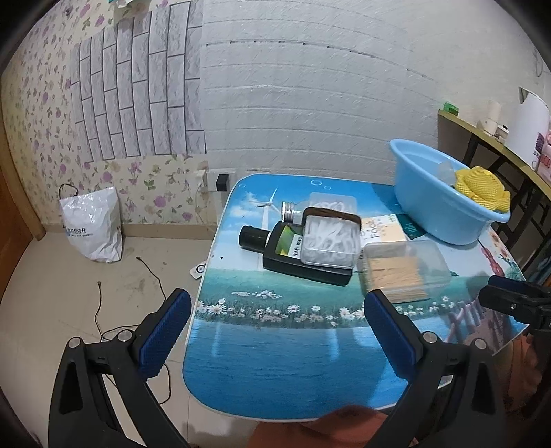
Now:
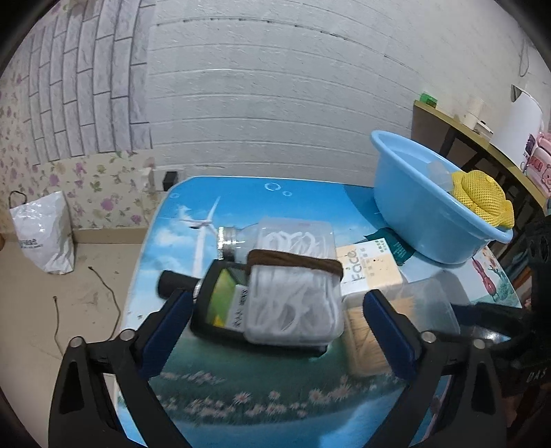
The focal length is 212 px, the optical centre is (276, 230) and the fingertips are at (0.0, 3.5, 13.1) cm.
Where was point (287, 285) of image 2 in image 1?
[327, 228]
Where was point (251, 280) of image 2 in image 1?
[305, 225]
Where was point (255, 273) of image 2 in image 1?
[308, 221]
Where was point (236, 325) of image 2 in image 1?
[294, 255]
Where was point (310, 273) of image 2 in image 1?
[341, 222]
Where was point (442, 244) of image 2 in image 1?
[448, 226]
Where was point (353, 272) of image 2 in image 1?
[371, 233]
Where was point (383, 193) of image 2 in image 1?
[400, 188]
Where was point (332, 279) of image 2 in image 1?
[354, 226]
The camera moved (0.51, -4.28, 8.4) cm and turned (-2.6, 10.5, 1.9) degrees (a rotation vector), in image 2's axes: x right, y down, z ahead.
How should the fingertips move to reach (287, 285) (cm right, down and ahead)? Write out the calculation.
Match in image 1: (327, 228)
Lens distortion: small
Corrected for the turn = (327, 228) rotated by (2.6, -10.5, -1.9) degrees = (287, 218)
Shift in y = 218 - 285 = -67 px
Pixels from centre = 218 - 230 = -12 px
Depth = (focal length * move down - pixels from centre * move ahead) / shift = (212 * (-4.28) - (-12) * 8.4) / (-67) = (-907.36 - (-100.8)) / (-67) = -806.56 / (-67) = 12.0 cm
Right of the camera = (x - centre x) * depth / focal length = (287 - 276) * 12.0 / 212 = 0.6 cm
Down from the camera = (y - centre y) * depth / focal length = (285 - 230) * 12.0 / 212 = 3.1 cm
From the fingertips = (right, down, depth) - fingertips = (0.6, 3.1, 12.0) - (0.0, 3.5, 13.1) = (0.6, -0.4, -1.1) cm
Would the fingertips close on that exact spot? yes
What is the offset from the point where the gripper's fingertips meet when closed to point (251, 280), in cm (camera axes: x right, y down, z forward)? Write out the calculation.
Match in image 1: (305, 225)
Lens distortion: small
Corrected for the turn = (305, 225) rotated by (2.6, -10.5, -1.9) degrees = (266, 215)
Shift in y = 215 - 280 = -65 px
Pixels from centre = 215 - 230 = -15 px
Depth = (focal length * move down - pixels from centre * move ahead) / shift = (212 * (-4.28) - (-15) * 8.4) / (-65) = (-907.36 - (-126)) / (-65) = -781.36 / (-65) = 12.0 cm
Right of the camera = (x - centre x) * depth / focal length = (251 - 276) * 12.0 / 212 = -1.4 cm
Down from the camera = (y - centre y) * depth / focal length = (280 - 230) * 12.0 / 212 = 2.8 cm
From the fingertips = (right, down, depth) - fingertips = (-1.4, 2.8, 12.0) - (0.0, 3.5, 13.1) = (-1.4, -0.7, -1.1) cm
Would the fingertips close on that exact spot? yes
